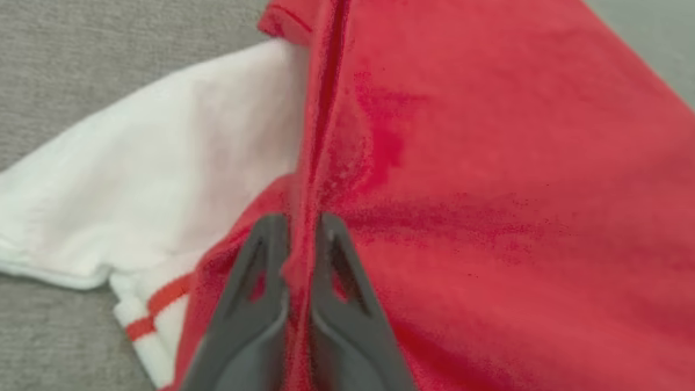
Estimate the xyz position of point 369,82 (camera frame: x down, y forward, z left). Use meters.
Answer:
(-0.030, 0.150, -0.006)

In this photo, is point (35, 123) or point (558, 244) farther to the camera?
point (558, 244)

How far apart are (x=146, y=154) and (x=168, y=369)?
47 millimetres

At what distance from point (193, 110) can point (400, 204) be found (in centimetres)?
5.3

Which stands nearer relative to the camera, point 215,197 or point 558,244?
point 215,197

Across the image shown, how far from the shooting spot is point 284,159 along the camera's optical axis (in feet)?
0.456

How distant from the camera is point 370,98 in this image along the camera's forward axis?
148mm

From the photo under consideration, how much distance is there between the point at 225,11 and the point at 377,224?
9.5 cm

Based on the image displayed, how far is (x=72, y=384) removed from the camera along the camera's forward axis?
3.75 inches

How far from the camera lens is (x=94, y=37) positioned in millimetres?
151

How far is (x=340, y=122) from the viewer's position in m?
0.135

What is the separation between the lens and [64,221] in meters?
0.109

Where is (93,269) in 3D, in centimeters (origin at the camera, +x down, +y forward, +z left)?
(1.5, 10.8, 5.1)

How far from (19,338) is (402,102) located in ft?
0.344

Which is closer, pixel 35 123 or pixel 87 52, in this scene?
pixel 35 123

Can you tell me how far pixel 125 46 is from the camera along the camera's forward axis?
15.3 centimetres

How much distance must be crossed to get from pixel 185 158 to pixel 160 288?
31 mm

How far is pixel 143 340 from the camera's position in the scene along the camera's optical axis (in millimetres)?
103

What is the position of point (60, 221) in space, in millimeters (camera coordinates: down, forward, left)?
(5, 109, 58)

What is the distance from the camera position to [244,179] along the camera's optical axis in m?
0.131

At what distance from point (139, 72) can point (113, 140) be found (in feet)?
0.129
